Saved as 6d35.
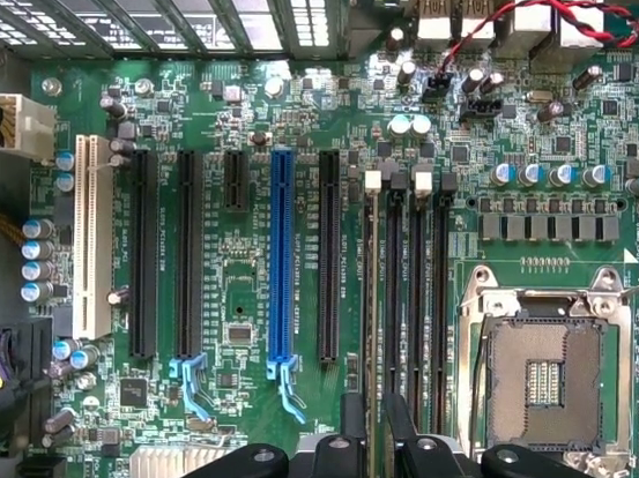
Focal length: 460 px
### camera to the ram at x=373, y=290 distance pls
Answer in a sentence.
The depth at the ram at x=373, y=290 is 19.9 centimetres.

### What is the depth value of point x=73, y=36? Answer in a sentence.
The distance from the camera to point x=73, y=36 is 18.8 centimetres.

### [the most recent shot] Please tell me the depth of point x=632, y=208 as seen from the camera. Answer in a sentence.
Point x=632, y=208 has a depth from the camera of 19.6 centimetres.

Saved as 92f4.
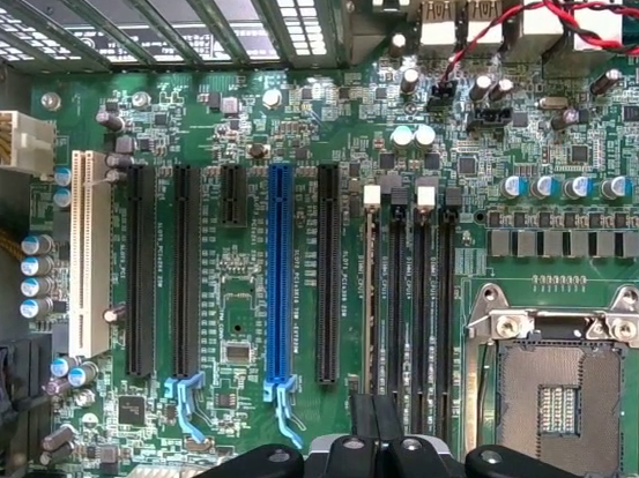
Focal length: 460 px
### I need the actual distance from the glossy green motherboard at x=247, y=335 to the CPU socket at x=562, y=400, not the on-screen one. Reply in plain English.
Straight-line distance, the glossy green motherboard at x=247, y=335 to the CPU socket at x=562, y=400: 13.5 centimetres.

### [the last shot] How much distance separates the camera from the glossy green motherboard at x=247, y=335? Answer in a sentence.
The camera sees the glossy green motherboard at x=247, y=335 at a depth of 19.9 centimetres.

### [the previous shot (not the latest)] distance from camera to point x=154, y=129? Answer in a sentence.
Point x=154, y=129 has a depth from the camera of 20.7 centimetres.

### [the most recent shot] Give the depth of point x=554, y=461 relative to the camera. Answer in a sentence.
Point x=554, y=461 sits 18.3 centimetres from the camera.

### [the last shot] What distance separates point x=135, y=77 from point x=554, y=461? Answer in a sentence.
Point x=135, y=77 and point x=554, y=461 sit about 24.4 centimetres from each other.

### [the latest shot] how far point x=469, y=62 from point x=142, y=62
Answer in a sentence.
From point x=469, y=62 to point x=142, y=62 it is 14.0 centimetres.

